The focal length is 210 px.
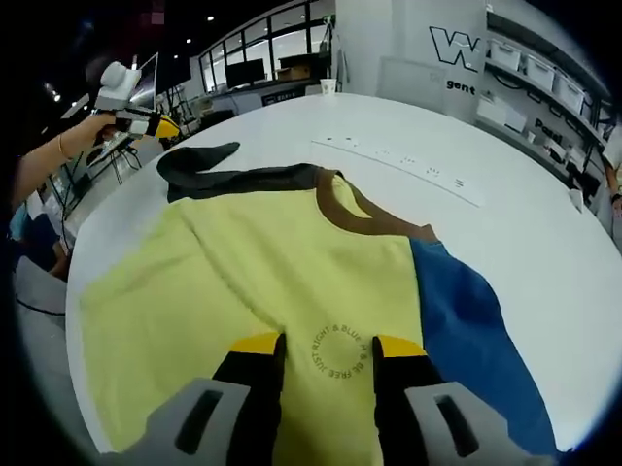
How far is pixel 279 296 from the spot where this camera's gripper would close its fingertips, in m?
0.04

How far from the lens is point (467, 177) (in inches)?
10.03

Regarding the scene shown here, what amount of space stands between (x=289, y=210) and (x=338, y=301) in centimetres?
11.0

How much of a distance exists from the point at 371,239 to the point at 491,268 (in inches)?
5.10

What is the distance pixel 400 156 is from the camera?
0.29m

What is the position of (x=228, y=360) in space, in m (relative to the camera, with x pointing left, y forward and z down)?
(0.042, 0.075, 0.054)

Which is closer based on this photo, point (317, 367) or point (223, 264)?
point (317, 367)

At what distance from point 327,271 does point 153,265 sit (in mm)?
189

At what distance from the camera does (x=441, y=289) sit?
12.5 centimetres

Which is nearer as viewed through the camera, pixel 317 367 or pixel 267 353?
pixel 267 353

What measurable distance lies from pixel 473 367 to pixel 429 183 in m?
0.22

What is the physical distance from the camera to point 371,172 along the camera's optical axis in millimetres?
258

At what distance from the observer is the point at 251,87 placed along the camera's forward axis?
1767 mm

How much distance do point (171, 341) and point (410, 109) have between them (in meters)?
0.85

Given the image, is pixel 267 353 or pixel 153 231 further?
pixel 153 231

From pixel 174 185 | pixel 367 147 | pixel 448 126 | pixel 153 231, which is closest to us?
pixel 153 231

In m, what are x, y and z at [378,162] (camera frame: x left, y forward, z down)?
(-0.085, 0.277, -0.116)

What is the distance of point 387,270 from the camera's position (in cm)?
14.1

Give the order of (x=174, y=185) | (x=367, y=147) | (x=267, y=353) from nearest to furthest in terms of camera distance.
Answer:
(x=267, y=353), (x=174, y=185), (x=367, y=147)

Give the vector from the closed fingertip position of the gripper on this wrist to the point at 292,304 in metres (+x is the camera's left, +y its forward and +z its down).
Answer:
(0.030, 0.005, -0.013)

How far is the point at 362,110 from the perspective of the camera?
1.712 ft

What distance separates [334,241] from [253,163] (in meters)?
0.22

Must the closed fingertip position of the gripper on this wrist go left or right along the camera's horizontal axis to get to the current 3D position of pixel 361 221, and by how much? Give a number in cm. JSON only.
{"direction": "right", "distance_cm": 2.4}

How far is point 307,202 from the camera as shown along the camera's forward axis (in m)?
0.21

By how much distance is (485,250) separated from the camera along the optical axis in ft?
0.53

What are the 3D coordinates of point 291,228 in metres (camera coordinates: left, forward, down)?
(0.027, 0.184, -0.012)

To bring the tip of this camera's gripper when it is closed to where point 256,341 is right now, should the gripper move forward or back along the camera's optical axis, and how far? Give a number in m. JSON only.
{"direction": "back", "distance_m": 0.033}
